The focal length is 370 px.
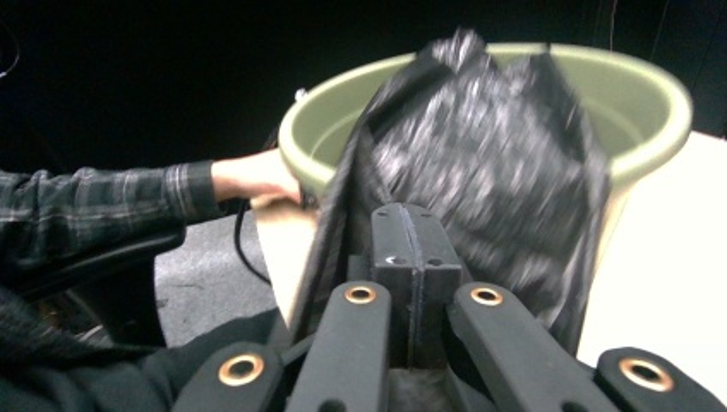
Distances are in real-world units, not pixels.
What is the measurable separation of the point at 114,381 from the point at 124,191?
205mm

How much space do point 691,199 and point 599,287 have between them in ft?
0.61

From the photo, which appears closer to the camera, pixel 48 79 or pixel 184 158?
pixel 48 79

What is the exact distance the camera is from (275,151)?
0.47m

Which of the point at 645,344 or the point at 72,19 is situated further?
the point at 72,19

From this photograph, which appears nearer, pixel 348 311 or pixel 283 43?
pixel 348 311

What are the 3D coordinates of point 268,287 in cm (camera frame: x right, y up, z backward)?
(-33.6, -29.0, -132.1)

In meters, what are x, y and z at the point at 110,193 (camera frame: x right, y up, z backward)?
(-0.291, 0.015, -0.427)

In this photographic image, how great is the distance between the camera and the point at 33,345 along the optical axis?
32.2 centimetres

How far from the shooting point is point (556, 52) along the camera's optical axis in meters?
0.27

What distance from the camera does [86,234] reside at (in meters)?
0.42

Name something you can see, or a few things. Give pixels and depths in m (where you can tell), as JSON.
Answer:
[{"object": "bag", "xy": [479, 162]}, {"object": "pot", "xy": [652, 95], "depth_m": 0.200}]

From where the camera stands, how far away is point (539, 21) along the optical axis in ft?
4.71

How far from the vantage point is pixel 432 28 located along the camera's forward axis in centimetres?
130.2

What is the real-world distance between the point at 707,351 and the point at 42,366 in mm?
540

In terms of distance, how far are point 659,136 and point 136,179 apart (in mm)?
485

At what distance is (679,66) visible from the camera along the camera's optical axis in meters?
1.36

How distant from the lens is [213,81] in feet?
3.74
